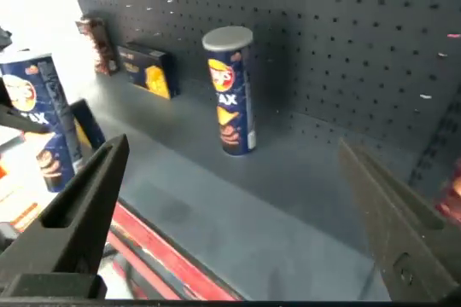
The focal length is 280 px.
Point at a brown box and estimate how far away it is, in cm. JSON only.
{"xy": [90, 25], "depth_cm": 76.8}
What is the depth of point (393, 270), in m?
0.09
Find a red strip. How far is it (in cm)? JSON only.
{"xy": [207, 289], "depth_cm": 35.7}
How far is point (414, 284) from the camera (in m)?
0.08
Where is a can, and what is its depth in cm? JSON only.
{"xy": [227, 42], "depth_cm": 37.0}
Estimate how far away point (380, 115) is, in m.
0.41
